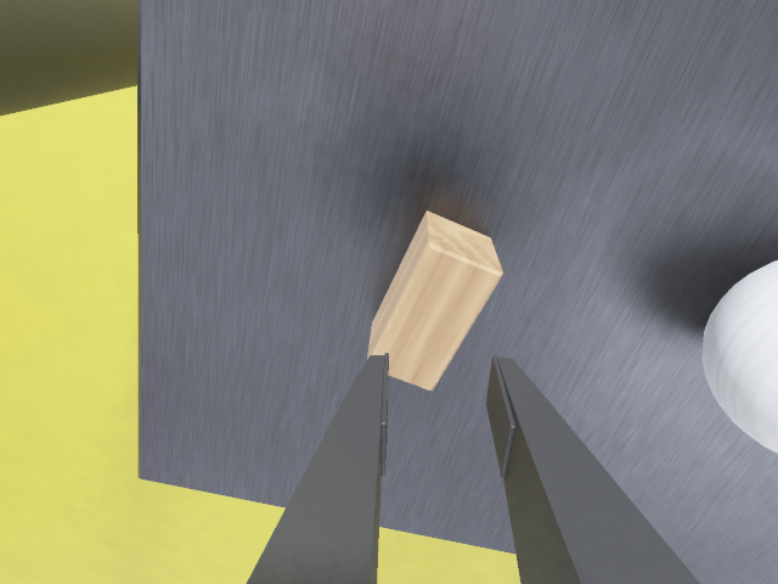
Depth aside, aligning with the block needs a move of 0.0 in left and 0.4 in up.
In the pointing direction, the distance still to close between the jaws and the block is 0.8 in.
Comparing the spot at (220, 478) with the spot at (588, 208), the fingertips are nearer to the spot at (588, 208).
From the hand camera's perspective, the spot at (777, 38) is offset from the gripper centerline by 2.8 in up.
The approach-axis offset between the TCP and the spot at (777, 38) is 1.8 in.
